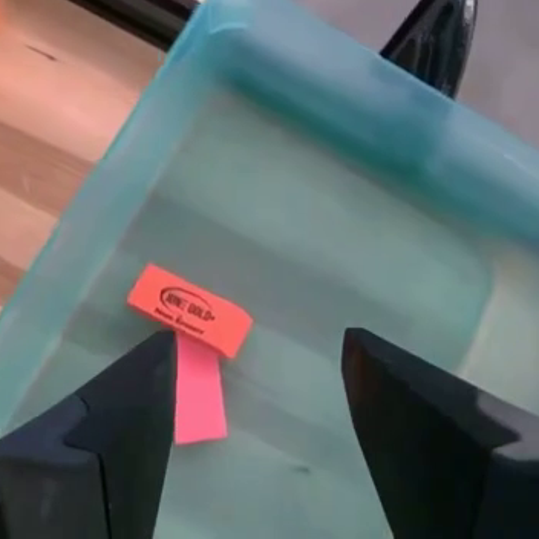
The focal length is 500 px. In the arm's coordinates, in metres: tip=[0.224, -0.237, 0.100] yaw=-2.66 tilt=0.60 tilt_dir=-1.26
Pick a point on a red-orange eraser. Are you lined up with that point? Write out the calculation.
Red-orange eraser: pixel (201, 316)
Going straight down, the gripper lands at: (215, 363)
Gap right in the picture ≈ -0.006 m
Gap up in the picture ≈ 0.018 m
Picture right, in the arm's axes = (cos(yaw), sin(yaw)) = (cos(-2.66), sin(-2.66)) = (-0.886, -0.463)
Picture up, in the arm's axes = (-sin(yaw), cos(yaw)) = (0.463, -0.886)
Move = gap right × picture right + gap up × picture up = -0.006 × (-0.886, -0.463) + 0.018 × (0.463, -0.886) = (0.014, -0.013) m
New position = tip + move = (0.224, -0.237) + (0.014, -0.013) = (0.238, -0.250) m
Distance to move = √(0.014² + (-0.013)²) = 0.019 m
Lined up (within 0.02 m)? 0.019 < 0.02, so yes
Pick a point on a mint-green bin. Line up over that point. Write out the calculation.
Mint-green bin: pixel (299, 179)
Going straight down, the gripper lands at: (215, 363)
Gap right in the picture ≈ 0.040 m
Gap up in the picture ≈ 0.085 m
Picture right, in the arm's axes = (cos(yaw), sin(yaw)) = (cos(-2.66), sin(-2.66)) = (-0.886, -0.463)
Picture up, in the arm's axes = (-sin(yaw), cos(yaw)) = (0.463, -0.886)
Move = gap right × picture right + gap up × picture up = 0.040 × (-0.886, -0.463) + 0.085 × (0.463, -0.886) = (0.004, -0.094) m
New position = tip + move = (0.224, -0.237) + (0.004, -0.094) = (0.228, -0.331) m
Distance to move = √(0.004² + (-0.094)²) = 0.094 m
Lined up already (within 0.02 m)? 0.094 ≥ 0.02, so no
